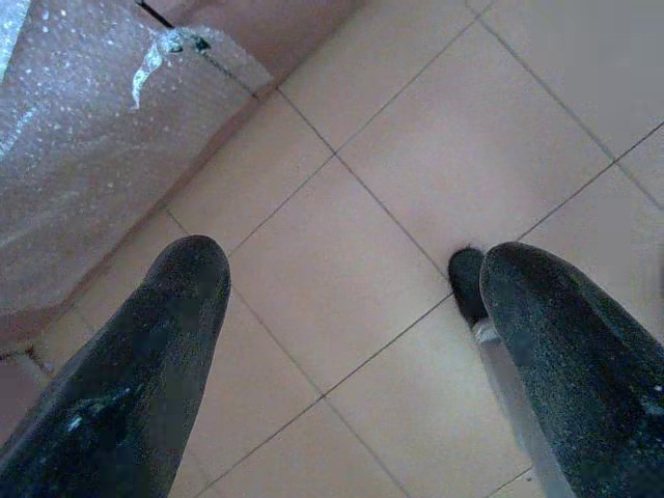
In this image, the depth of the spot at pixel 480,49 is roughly 24.5 inches.
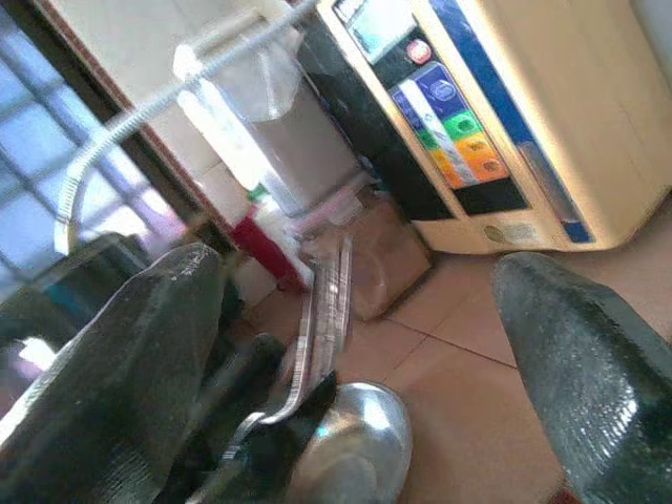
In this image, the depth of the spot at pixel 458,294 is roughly 16.3 inches.
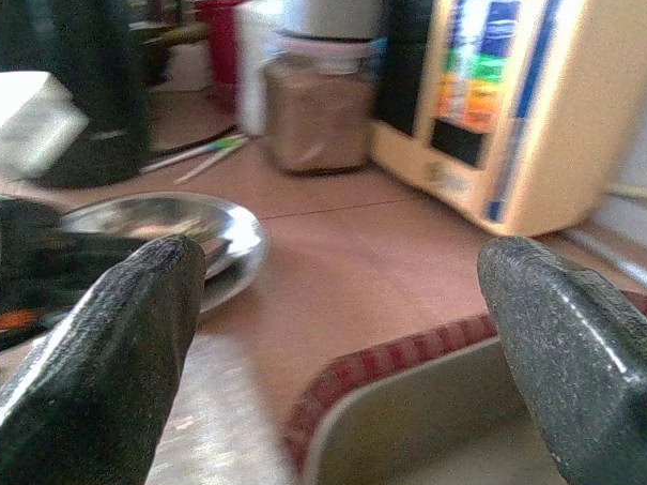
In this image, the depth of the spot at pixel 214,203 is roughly 13.6 inches.
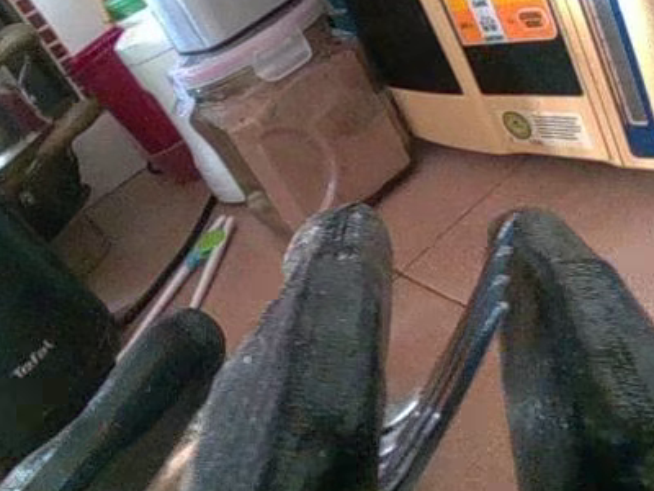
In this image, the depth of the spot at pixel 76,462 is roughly 5.3 inches.
